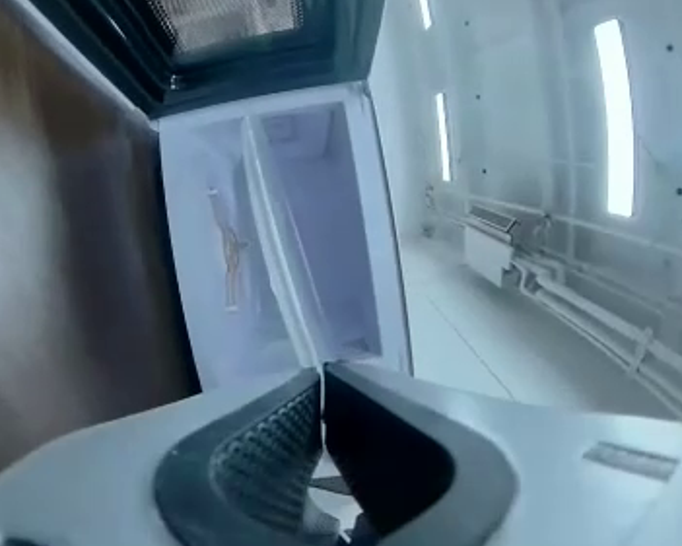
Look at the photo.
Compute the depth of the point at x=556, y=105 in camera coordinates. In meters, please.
2.36

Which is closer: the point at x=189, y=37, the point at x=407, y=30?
point at x=189, y=37

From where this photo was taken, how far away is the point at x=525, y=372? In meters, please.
2.47

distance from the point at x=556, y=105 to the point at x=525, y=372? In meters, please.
2.60

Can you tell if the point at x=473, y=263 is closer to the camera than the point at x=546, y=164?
No

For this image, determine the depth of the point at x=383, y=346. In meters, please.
0.32

